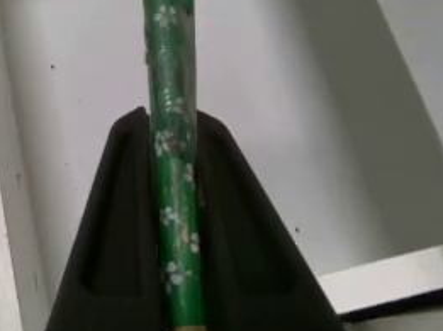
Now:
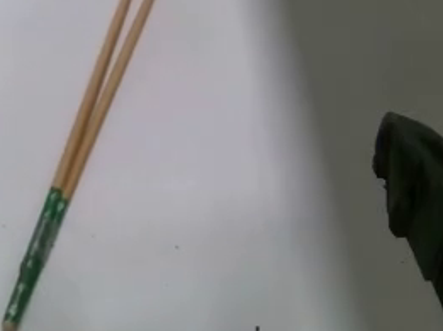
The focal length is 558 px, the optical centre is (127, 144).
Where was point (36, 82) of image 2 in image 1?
[107, 68]
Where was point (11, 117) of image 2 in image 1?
[92, 96]
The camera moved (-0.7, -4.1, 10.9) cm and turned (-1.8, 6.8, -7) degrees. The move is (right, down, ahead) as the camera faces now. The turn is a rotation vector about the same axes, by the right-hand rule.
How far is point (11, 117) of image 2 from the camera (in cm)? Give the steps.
In image 1: (92, 96)
Lens distortion: small
Corrected for the turn = (92, 96) rotated by (1.8, -6.8, 7) degrees = (32, 69)
Disparity in y = 69 − 117 = -48 px
Pixels from centre = 69 − 144 = -75 px
Depth = (focal length × move down − pixels from centre × move ahead) ÷ disparity = (558 × (-4.1) − (-75) × 10.9) ÷ (-48) = (-2287.8 − (-817.5)) ÷ (-48) = -1470.3 ÷ (-48) = 30.6 cm
